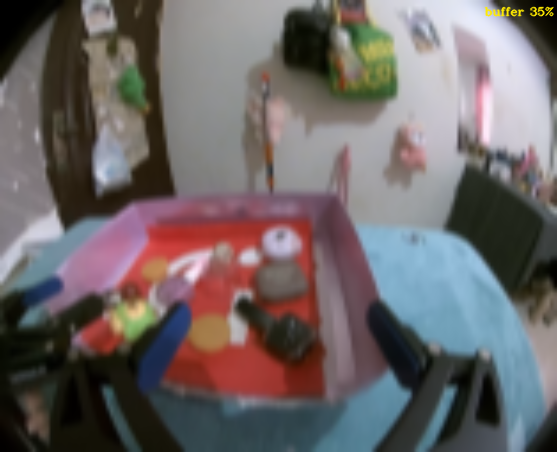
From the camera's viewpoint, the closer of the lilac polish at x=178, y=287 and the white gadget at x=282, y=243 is the lilac polish.
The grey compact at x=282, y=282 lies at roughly 20.1 centimeters from the camera.
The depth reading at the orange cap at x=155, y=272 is 22.6 centimeters.
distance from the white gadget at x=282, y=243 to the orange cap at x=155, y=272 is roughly 15.8 centimeters
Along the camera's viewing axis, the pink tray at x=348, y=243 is 20.2 centimeters out.
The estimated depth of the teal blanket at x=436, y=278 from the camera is 21.3 centimeters.
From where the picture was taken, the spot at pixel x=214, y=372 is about 14.2 centimeters away.
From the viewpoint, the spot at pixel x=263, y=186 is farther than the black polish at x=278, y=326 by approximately 103.7 centimeters.
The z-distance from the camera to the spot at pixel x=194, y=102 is 95.7 centimeters.
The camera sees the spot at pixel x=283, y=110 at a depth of 89.2 centimeters.
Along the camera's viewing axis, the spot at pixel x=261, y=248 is 27.8 centimeters out.
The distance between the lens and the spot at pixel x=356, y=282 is 17.0 centimeters.
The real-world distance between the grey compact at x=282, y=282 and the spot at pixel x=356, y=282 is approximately 7.0 centimeters.
